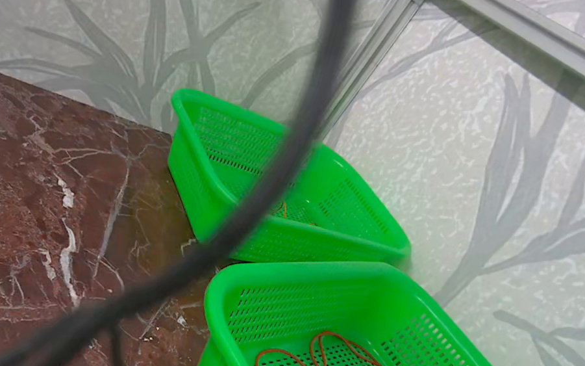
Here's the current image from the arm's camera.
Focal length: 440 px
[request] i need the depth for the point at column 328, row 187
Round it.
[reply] 33 in
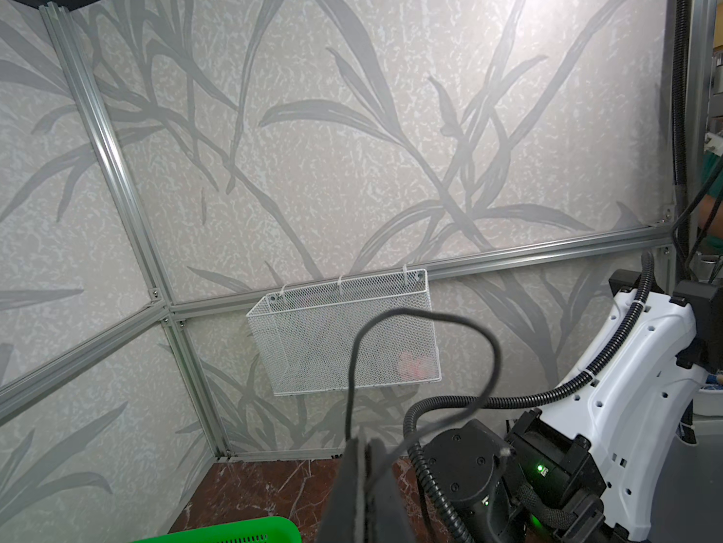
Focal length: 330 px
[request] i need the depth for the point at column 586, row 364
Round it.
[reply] 13 in
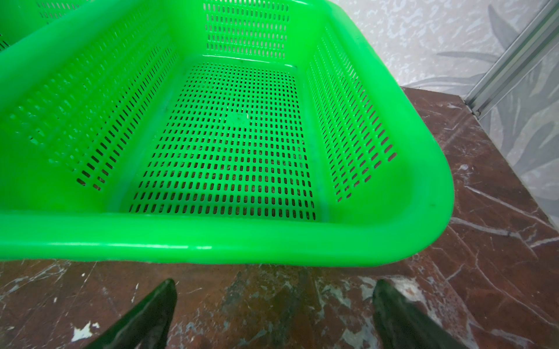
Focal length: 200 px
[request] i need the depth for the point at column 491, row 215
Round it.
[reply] 8 in
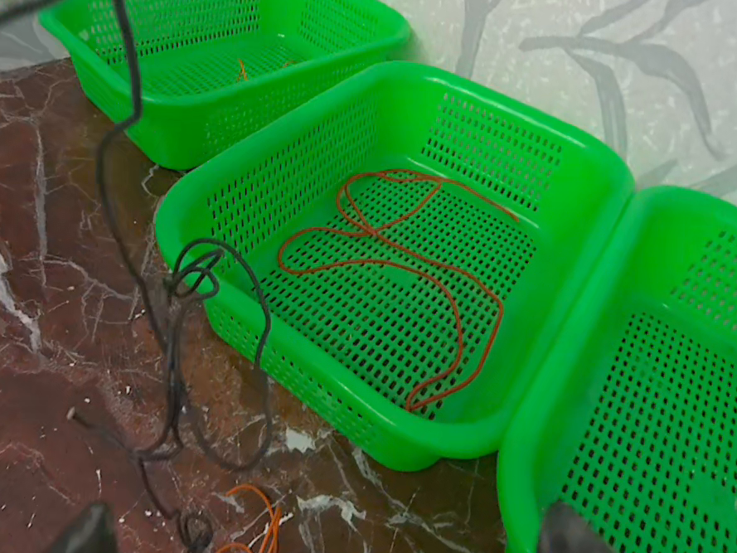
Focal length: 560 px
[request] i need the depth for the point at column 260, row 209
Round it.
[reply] 18 in
